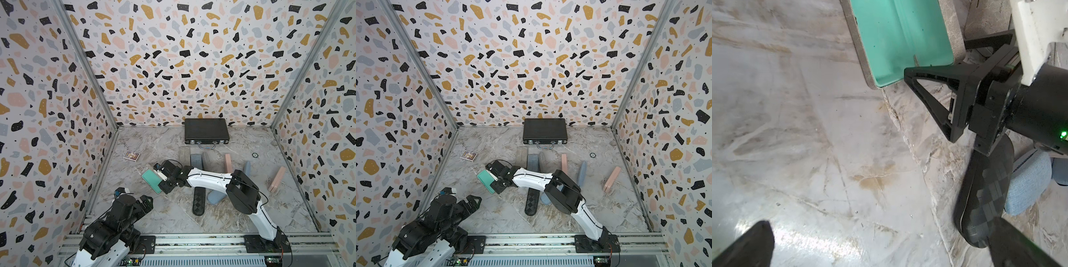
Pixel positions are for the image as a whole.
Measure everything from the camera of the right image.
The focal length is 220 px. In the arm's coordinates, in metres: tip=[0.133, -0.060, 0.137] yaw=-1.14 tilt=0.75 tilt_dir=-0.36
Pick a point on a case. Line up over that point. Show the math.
Case: at (891, 3)
Where the gripper would land: (803, 168)
Error right in the image ≈ 0.099 m
Error up in the image ≈ 0.170 m
Image right, in the arm's axes = (cos(yaw), sin(yaw)) = (cos(-1.14), sin(-1.14)) = (0.418, -0.909)
Image up, in the arm's axes = (-sin(yaw), cos(yaw)) = (0.909, 0.418)
Move = error right × image right + error up × image up = 0.099 × (0.418, -0.909) + 0.170 × (0.909, 0.418) = (0.196, -0.019) m
Goal = tip + move = (0.133, -0.060) + (0.196, -0.019) = (0.329, -0.079) m
Distance to move = √(0.196² + (-0.019)²) = 0.197 m
Lined up before moving (within 0.02 m)? 0.197 ≥ 0.02, so no
